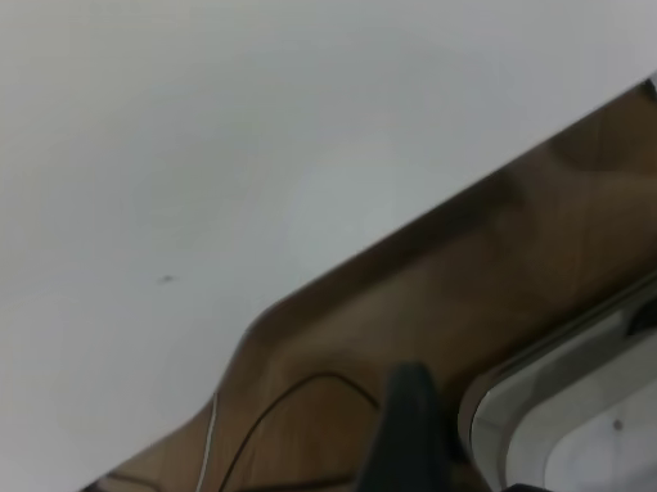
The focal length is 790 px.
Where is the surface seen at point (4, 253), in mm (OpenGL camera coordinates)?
(-141, -3, -346)

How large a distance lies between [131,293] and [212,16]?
0.429ft

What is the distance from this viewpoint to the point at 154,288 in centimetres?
34.5

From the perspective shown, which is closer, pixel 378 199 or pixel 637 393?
pixel 378 199

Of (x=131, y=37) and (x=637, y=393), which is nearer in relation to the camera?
(x=131, y=37)

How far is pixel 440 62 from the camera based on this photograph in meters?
0.357

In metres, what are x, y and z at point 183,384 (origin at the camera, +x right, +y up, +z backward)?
(-0.062, -0.060, -0.338)

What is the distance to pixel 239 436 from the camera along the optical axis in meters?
1.098

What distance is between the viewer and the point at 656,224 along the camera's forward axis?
1130mm

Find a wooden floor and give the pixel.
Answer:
[419,307]

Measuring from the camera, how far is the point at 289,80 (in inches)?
14.03

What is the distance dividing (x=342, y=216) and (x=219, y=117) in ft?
0.235

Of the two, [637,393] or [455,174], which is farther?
[637,393]

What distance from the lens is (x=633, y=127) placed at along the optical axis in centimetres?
113.7

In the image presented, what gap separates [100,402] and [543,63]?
9.63 inches

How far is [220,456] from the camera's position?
3.599ft

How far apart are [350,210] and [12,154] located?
0.150 m

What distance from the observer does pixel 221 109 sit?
35.4 centimetres
